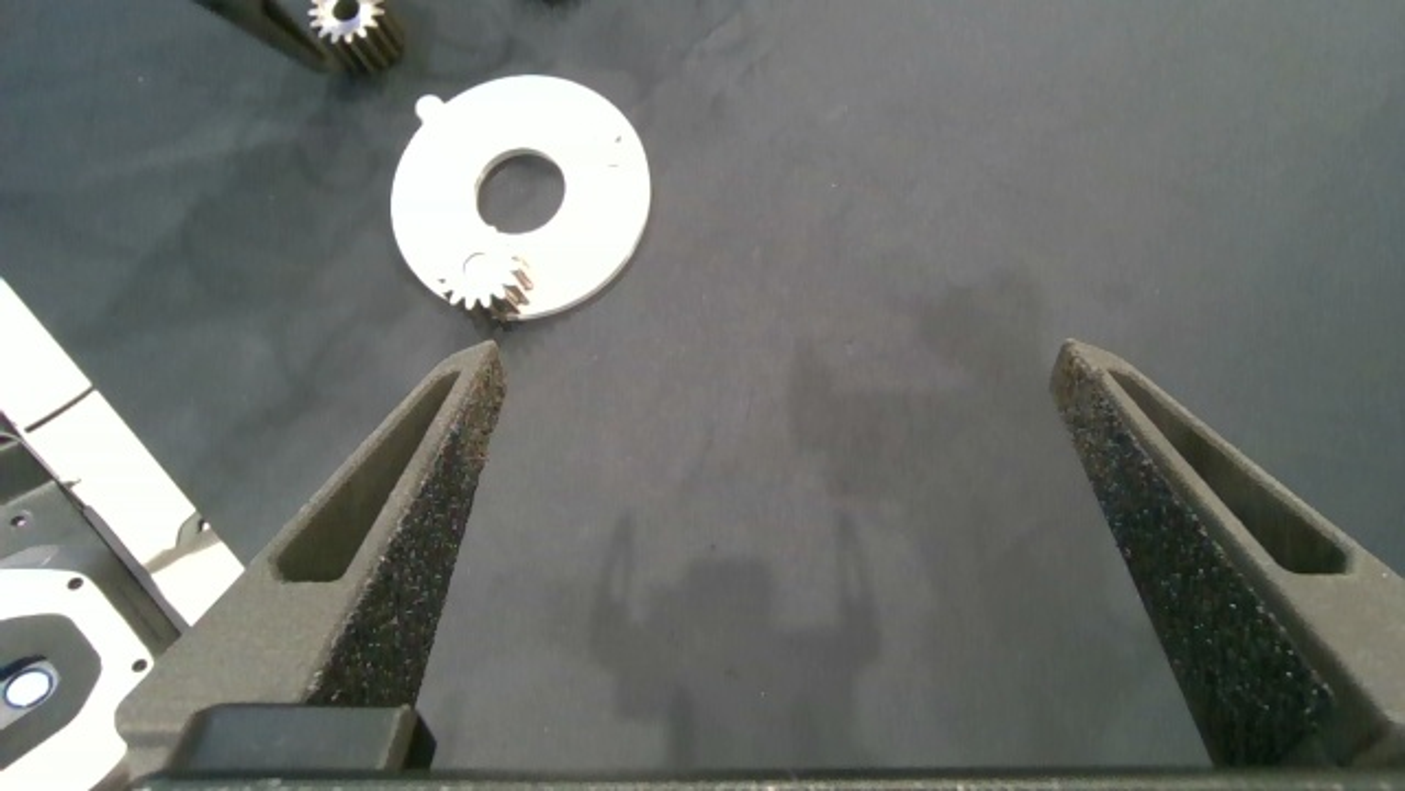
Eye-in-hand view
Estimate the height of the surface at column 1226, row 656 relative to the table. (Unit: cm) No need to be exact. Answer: 26 centimeters
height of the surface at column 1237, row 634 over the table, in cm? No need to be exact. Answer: 26 centimeters
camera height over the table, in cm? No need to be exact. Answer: 35 centimeters
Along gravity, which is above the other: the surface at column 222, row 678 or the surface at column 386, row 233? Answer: the surface at column 222, row 678
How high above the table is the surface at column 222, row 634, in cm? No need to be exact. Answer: 28 centimeters
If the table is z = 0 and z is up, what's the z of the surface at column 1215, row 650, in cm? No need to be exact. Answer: 26 centimeters
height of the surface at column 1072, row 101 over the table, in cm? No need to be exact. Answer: 0 centimeters
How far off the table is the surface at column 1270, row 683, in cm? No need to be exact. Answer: 27 centimeters
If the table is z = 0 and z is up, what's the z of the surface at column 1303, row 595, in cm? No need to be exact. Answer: 27 centimeters
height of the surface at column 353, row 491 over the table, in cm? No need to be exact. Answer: 26 centimeters
